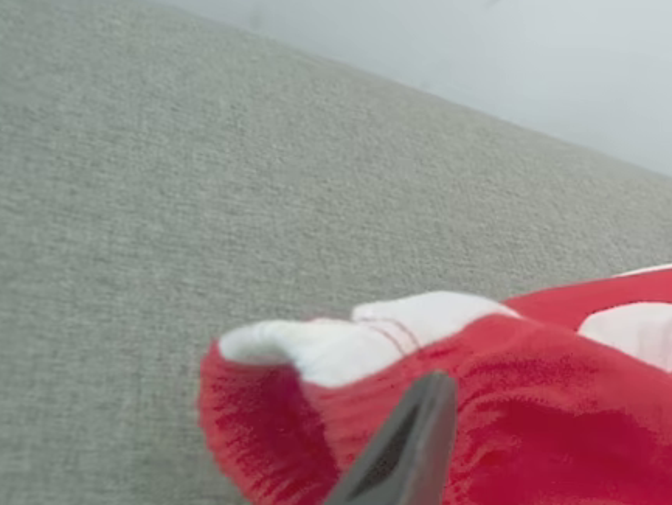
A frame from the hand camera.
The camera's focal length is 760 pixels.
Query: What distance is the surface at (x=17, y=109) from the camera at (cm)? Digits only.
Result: 23.4
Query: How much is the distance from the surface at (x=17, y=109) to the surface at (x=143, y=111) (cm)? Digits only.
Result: 3.4
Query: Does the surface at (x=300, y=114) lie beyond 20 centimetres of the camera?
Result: yes
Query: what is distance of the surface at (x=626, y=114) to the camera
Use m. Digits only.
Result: 0.532
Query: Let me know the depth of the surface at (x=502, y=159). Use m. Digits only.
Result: 0.333
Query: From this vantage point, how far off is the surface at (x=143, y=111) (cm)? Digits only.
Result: 25.6
